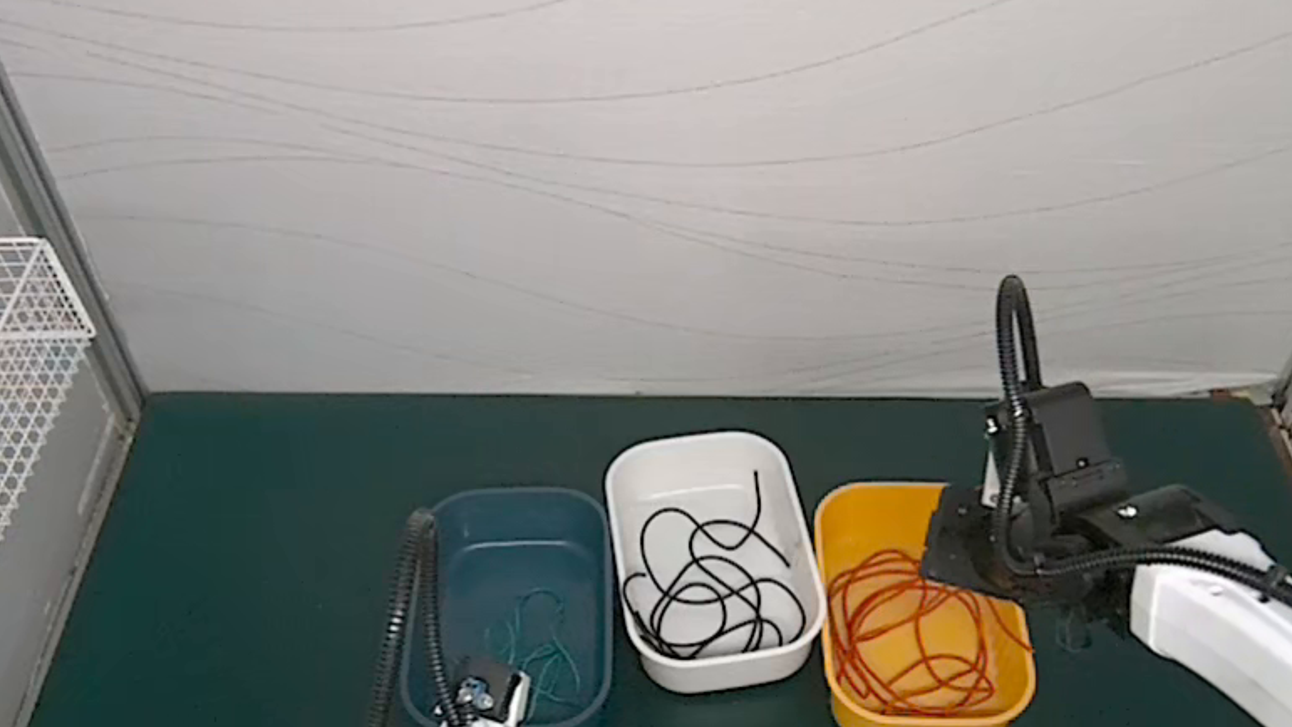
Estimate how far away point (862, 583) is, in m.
1.083
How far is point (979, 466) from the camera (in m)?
0.738
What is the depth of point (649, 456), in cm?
109.7
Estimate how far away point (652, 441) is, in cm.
109.3
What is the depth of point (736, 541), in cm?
110.8
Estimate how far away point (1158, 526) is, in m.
0.651
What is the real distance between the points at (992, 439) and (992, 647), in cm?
36.6
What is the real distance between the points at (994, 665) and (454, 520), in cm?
47.6
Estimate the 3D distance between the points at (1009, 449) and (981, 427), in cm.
2.1
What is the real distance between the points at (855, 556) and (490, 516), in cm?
32.6
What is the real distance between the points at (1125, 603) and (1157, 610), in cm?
2.2
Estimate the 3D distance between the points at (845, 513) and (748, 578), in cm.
10.3
